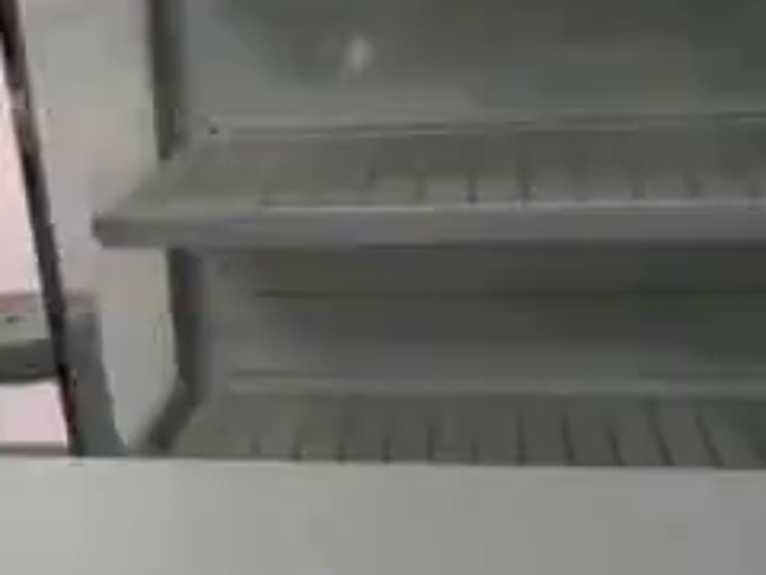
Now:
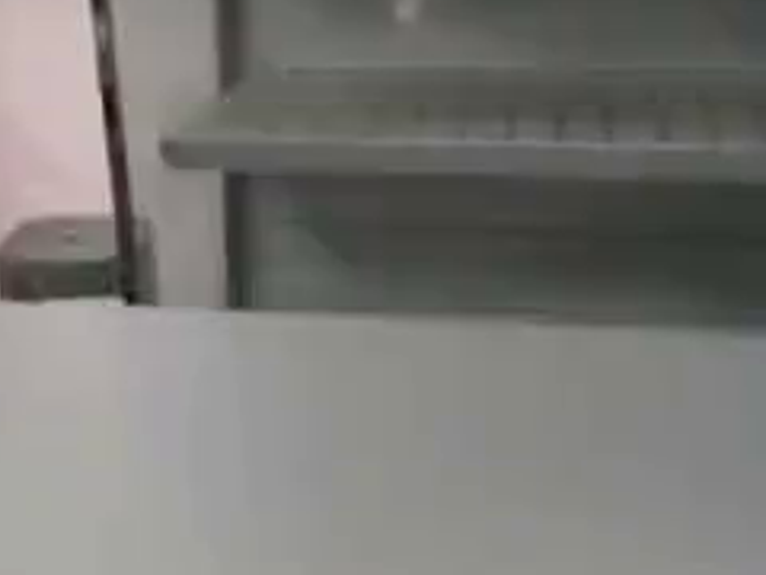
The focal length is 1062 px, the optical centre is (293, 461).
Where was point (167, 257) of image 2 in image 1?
[110, 336]
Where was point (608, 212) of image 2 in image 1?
[579, 269]
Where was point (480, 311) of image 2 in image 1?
[449, 378]
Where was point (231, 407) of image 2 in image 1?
out of view
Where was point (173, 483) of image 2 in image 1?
out of view
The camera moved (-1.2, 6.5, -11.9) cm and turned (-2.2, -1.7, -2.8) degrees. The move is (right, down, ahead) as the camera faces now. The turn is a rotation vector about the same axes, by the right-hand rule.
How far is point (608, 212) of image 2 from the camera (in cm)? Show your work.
Match in image 1: (579, 269)
Lens distortion: small
Corrected for the turn = (579, 269) rotated by (2.2, 1.7, 2.8) degrees = (626, 240)
Shift in y = 240 - 212 = 28 px
Pixels from centre = 240 - 461 = -221 px
Depth = (focal length * move down - pixels from centre * move ahead) / shift = (1062 * 6.5 - (-221) * (-11.9)) / 28 = (6903 - 2629.9) / 28 = 4273.1 / 28 = 152.6 cm
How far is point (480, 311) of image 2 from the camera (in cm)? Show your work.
Match in image 1: (449, 378)
Lens distortion: small
Corrected for the turn = (449, 378) rotated by (2.2, 1.7, 2.8) degrees = (487, 345)
Shift in y = 345 - 311 = 34 px
Pixels from centre = 345 - 461 = -116 px
Depth = (focal length * move down - pixels from centre * move ahead) / shift = (1062 * 6.5 - (-116) * (-11.9)) / 34 = (6903 - 1380.4) / 34 = 5522.6 / 34 = 162.4 cm
